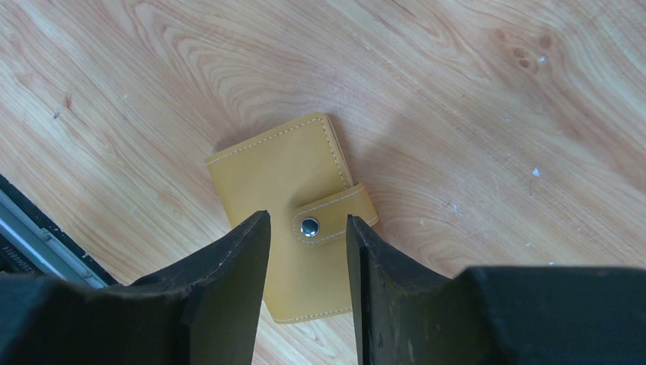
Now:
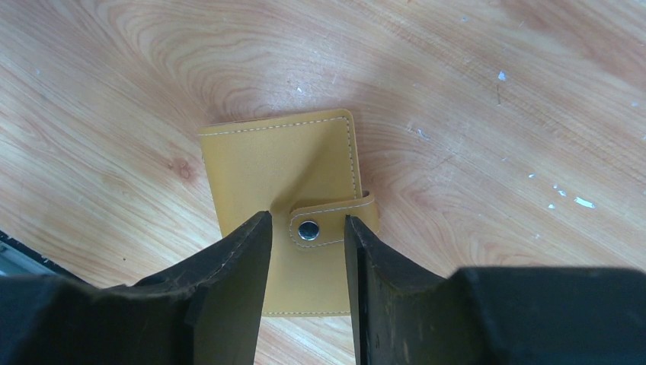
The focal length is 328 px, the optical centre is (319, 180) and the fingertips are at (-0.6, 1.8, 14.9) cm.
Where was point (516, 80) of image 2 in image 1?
[549, 178]
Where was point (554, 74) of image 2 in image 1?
[584, 179]
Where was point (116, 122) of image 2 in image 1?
[183, 149]
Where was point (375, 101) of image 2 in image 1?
[417, 172]
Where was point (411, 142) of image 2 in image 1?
[445, 214]
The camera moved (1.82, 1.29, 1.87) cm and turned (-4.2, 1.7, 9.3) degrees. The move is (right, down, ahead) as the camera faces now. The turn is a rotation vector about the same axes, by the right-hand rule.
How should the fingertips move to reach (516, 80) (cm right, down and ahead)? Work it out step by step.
In image 1: (549, 178)
Lens distortion: small
With the camera's turn undone = (549, 178) rotated by (4.2, -1.7, -9.3) degrees = (531, 118)
Parallax in y = 118 - 80 = 38 px
Pixels from centre = 118 - 180 = -62 px
Depth = (focal length × move down - pixels from centre × move ahead) / parallax = (328 × 1.29 - (-62) × 1.87) / 38 = (423.12 - (-115.94)) / 38 = 539.06 / 38 = 14.2 cm
Right of the camera = (x - centre x) × depth / focal length = (516 - 319) × 14.2 / 328 = 8.5 cm
Down from the camera = (y - centre y) × depth / focal length = (80 - 180) × 14.2 / 328 = -4.3 cm
From the fingertips = (right, down, depth) - fingertips = (8.5, -4.3, 14.2) - (-0.6, 1.8, 14.9) = (9.1, -6.1, -0.7) cm
Between the fingers? no
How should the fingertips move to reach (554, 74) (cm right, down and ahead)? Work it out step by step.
In image 1: (584, 179)
Lens distortion: small
With the camera's turn undone = (584, 179) rotated by (4.2, -1.7, -9.3) degrees = (565, 114)
Parallax in y = 114 - 74 = 40 px
Pixels from centre = 114 - 180 = -66 px
Depth = (focal length × move down - pixels from centre × move ahead) / parallax = (328 × 1.29 - (-66) × 1.87) / 40 = (423.12 - (-123.42)) / 40 = 546.54 / 40 = 13.7 cm
Right of the camera ≈ 10.0 cm
Down from the camera ≈ -4.5 cm
From the fingertips = (right, down, depth) - fingertips = (10.0, -4.5, 13.7) - (-0.6, 1.8, 14.9) = (10.6, -6.3, -1.2) cm
Between the fingers? no
